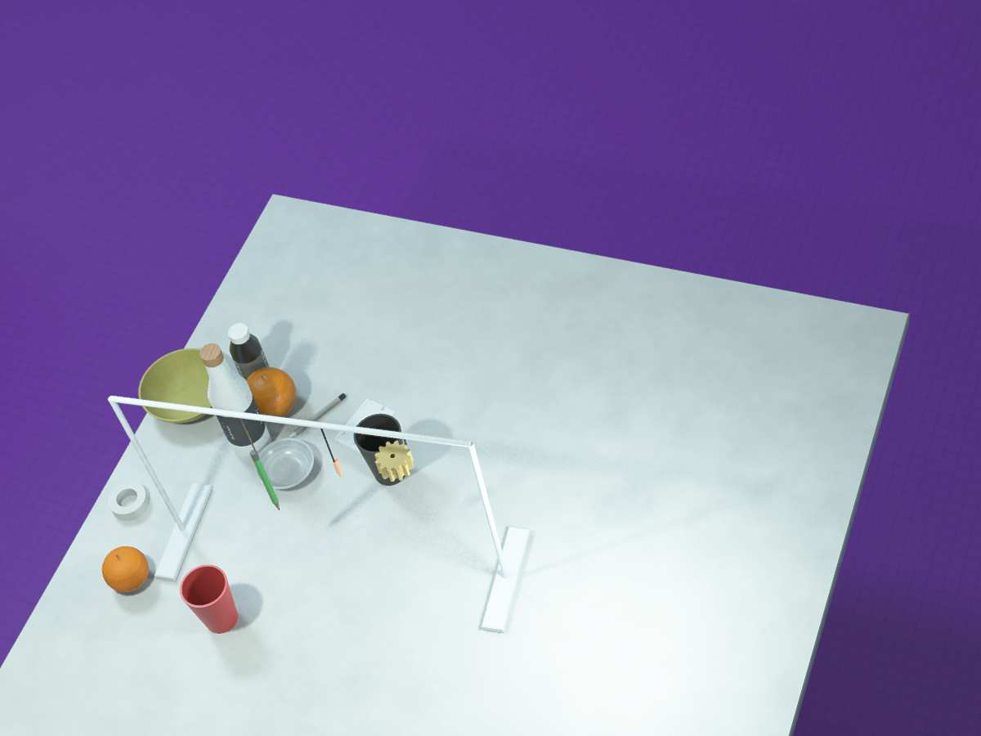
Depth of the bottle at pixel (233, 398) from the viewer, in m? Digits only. 2.4
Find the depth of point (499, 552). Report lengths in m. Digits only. 2.2
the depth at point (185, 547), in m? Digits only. 2.4
